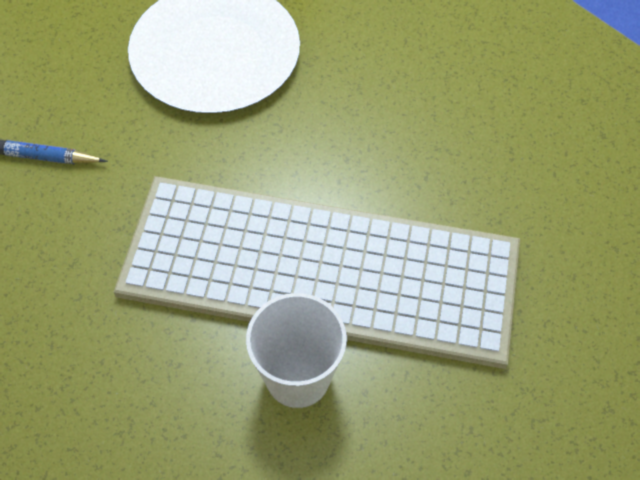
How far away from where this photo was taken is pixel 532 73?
954mm

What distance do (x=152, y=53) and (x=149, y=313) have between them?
304 mm

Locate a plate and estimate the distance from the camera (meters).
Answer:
(213, 52), 0.961 meters

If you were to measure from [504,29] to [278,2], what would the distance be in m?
0.255

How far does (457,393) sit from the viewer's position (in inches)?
30.38

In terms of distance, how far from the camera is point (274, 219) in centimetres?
84.3

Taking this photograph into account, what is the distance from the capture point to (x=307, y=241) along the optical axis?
0.831 meters

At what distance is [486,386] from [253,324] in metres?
0.217

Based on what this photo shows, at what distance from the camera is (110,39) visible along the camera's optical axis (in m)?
0.975

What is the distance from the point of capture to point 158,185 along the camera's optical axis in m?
0.862

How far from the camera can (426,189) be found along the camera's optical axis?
2.882ft

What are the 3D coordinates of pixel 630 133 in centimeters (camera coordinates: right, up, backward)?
(32.0, 11.0, -91.5)

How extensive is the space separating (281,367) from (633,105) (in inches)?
18.48

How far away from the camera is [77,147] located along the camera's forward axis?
0.901 meters

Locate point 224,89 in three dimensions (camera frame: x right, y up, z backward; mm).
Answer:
(-101, 158, -933)

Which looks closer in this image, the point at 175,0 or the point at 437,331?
the point at 437,331

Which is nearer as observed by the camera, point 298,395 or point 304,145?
point 298,395

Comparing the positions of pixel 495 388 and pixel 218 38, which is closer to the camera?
pixel 495 388

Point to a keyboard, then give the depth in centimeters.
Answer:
(327, 260), 81.8 centimeters
